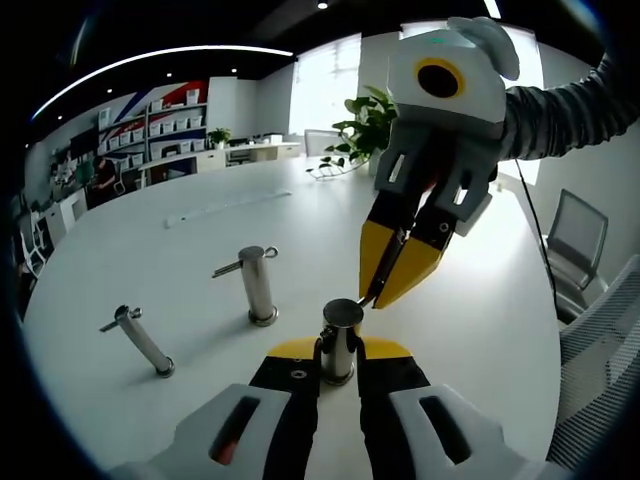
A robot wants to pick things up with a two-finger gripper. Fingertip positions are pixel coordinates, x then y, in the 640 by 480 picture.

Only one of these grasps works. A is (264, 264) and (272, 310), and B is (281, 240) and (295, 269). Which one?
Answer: A

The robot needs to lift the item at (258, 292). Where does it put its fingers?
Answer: [[214, 325], [270, 262]]

